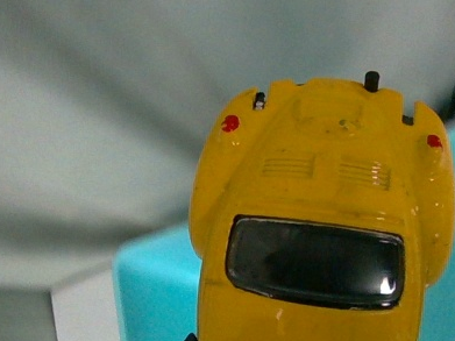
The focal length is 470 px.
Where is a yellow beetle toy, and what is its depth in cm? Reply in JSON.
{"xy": [311, 339], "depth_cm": 7.1}
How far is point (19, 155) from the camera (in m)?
0.20
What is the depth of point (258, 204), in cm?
7.3
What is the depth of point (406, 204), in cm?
7.1
